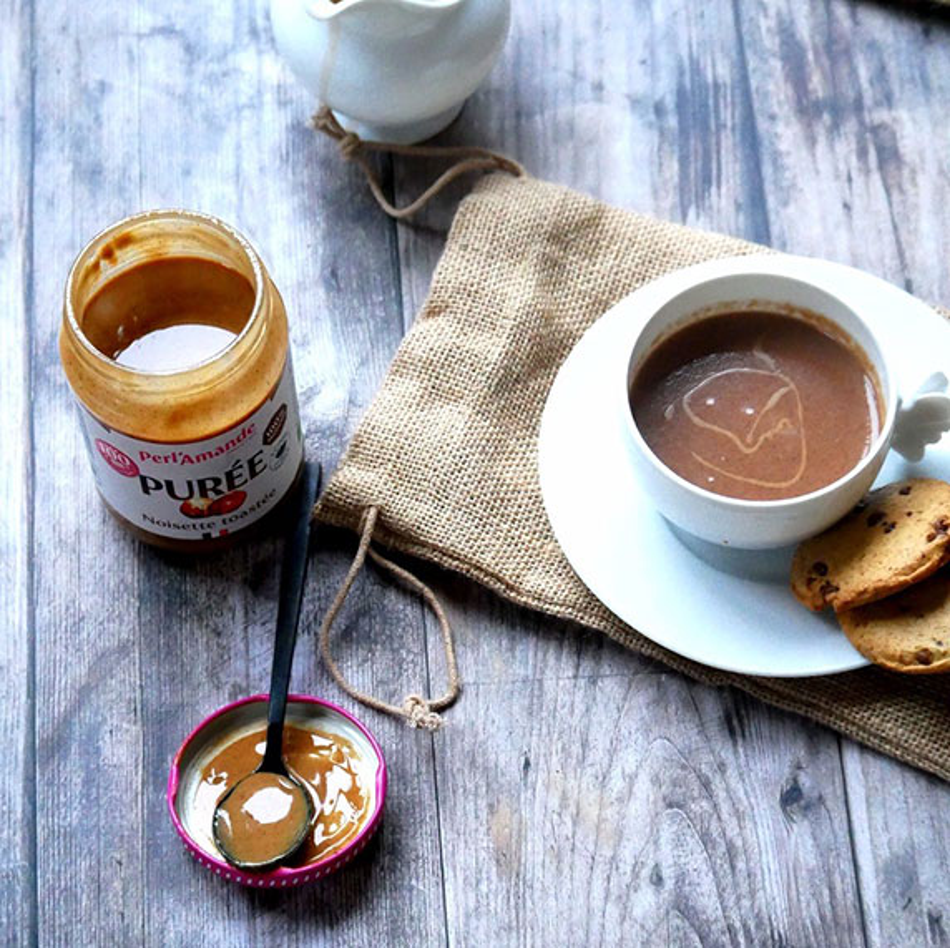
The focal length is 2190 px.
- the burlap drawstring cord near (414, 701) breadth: 42 mm.
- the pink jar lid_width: 71 mm.
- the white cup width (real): 84 mm.
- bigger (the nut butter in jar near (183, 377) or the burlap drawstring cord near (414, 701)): The nut butter in jar.
